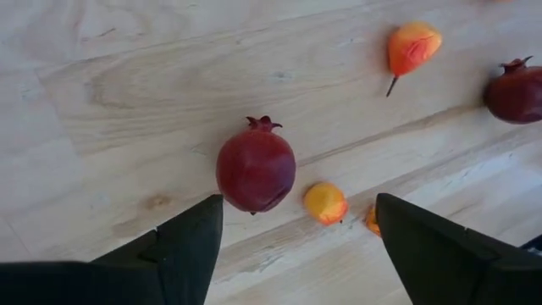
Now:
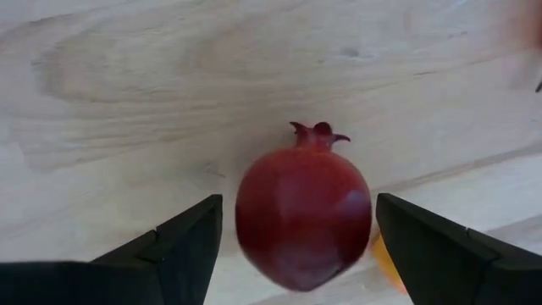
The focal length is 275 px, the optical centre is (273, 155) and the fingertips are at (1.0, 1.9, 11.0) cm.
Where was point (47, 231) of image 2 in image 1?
[79, 199]
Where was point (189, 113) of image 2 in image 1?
[183, 113]
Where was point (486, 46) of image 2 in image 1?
[355, 71]
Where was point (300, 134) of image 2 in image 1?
[252, 124]
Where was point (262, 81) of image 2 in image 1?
[228, 93]
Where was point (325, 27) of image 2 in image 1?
[264, 61]
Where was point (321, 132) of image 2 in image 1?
[264, 122]
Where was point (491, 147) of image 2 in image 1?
[367, 132]
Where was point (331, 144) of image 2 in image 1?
[271, 129]
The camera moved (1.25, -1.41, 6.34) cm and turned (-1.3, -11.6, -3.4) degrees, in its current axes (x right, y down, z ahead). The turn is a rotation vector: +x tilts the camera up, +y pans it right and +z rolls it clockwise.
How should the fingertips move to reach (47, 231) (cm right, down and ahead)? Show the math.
In image 1: (79, 199)
Lens distortion: small
Without the rotation = (79, 199) rotated by (1.3, 11.6, 3.4) degrees = (151, 179)
Disparity in x = 151 − 47 = 104 px
Pixels from centre = 151 − 273 = -122 px
Depth = (focal length × move right − pixels from centre × move ahead) / disparity = (275 × 1.25 − (-122) × 6.34) / 104 = (343.75 − (-773.48)) / 104 = 1117.23 / 104 = 10.7 cm
Right of the camera = (x − centre x) × depth / focal length = (47 − 273) × 10.7 / 275 = -8.8 cm
Down from the camera = (y − centre y) × depth / focal length = (231 − 155) × 10.7 / 275 = 3.0 cm
Offset = (right, down, depth) − fingertips = (-8.8, 3.0, 10.7) − (1.0, 1.9, 11.0) = (-9.8, 1.1, -0.3) cm
If I closed now, would that point be between the fingertips? no
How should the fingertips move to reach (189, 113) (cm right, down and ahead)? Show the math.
In image 1: (183, 113)
Lens distortion: small
Without the rotation = (183, 113) rotated by (1.3, 11.6, 3.4) degrees = (244, 105)
Disparity in x = 244 − 189 = 55 px
Pixels from centre = 244 − 273 = -29 px
Depth = (focal length × move right − pixels from centre × move ahead) / disparity = (275 × 1.25 − (-29) × 6.34) / 55 = (343.75 − (-183.86)) / 55 = 527.61 / 55 = 9.6 cm
Right of the camera = (x − centre x) × depth / focal length = (189 − 273) × 9.6 / 275 = -2.9 cm
Down from the camera = (y − centre y) × depth / focal length = (113 − 155) × 9.6 / 275 = -1.5 cm
Offset = (right, down, depth) − fingertips = (-2.9, -1.5, 9.6) − (1.0, 1.9, 11.0) = (-3.9, -3.4, -1.4) cm
If I closed now, would that point be between the fingertips? no
